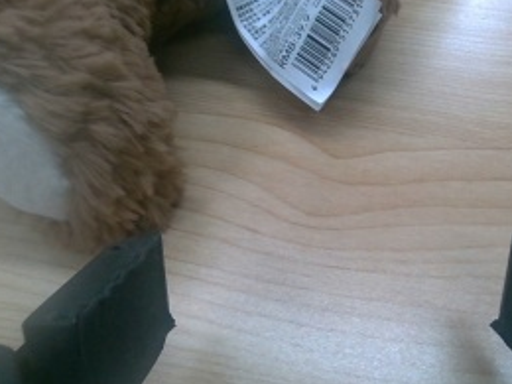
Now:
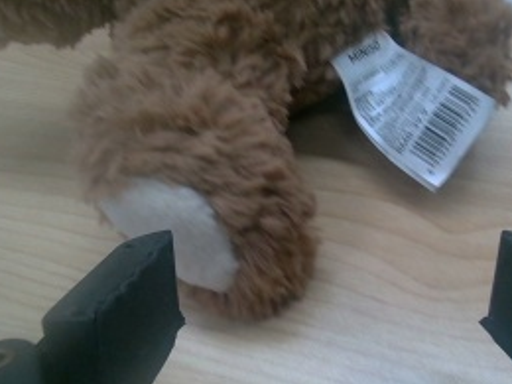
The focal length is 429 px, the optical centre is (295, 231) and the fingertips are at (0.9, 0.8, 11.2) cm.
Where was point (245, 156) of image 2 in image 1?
[62, 45]
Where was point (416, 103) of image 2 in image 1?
[300, 9]
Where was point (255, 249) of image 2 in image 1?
[85, 162]
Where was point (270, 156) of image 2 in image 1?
[101, 49]
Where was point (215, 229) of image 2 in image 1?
[29, 135]
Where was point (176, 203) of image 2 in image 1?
out of view
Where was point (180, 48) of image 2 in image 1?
out of view
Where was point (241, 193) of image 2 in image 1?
[57, 91]
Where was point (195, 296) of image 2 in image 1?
[35, 226]
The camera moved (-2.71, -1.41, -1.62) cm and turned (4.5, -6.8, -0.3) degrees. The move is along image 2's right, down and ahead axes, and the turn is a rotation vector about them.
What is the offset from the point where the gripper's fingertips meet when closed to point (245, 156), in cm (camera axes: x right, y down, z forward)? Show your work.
In image 1: (62, 45)
Lens distortion: small
Corrected for the turn = (62, 45) rotated by (-4.5, 6.8, 0.3) degrees = (131, 91)
Parallax in x = 131 − 245 = -114 px
Pixels from centre = 131 − 295 = -164 px
Depth = (focal length × move right − pixels from centre × move ahead) ÷ parallax = (429 × (-2.71) − (-164) × (-1.62)) ÷ (-114) = (-1162.59 − 265.68) ÷ (-114) = -1428.27 ÷ (-114) = 12.5 cm
Right of the camera = (x − centre x) × depth ÷ focal length = (245 − 295) × 12.5 ÷ 429 = -1.5 cm
Down from the camera = (y − centre y) × depth ÷ focal length = (156 − 231) × 12.5 ÷ 429 = -2.2 cm
From the fingertips = (right, down, depth) − fingertips = (-1.5, -2.2, 12.5) − (0.9, 0.8, 11.2) = (-2.4, -3.0, 1.3) cm
Would the fingertips close on that exact spot? no
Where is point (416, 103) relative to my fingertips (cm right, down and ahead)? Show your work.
In image 1: (300, 9)
Lens distortion: small
Corrected for the turn = (300, 9) rotated by (-4.5, 6.8, 0.3) degrees = (351, 49)
Parallax in x = 351 − 416 = -65 px
Pixels from centre = 351 − 295 = 56 px
Depth = (focal length × move right − pixels from centre × move ahead) ÷ parallax = (429 × (-2.71) − 56 × (-1.62)) ÷ (-65) = (-1162.59 − (-90.72)) ÷ (-65) = -1071.87 ÷ (-65) = 16.5 cm
Right of the camera = (x − centre x) × depth ÷ focal length = (416 − 295) × 16.5 ÷ 429 = 4.7 cm
Down from the camera = (y − centre y) × depth ÷ focal length = (103 − 231) × 16.5 ÷ 429 = -4.9 cm
From the fingertips = (right, down, depth) − fingertips = (4.7, -4.9, 16.5) − (0.9, 0.8, 11.2) = (3.8, -5.7, 5.3) cm
Would the fingertips close on that exact spot? no
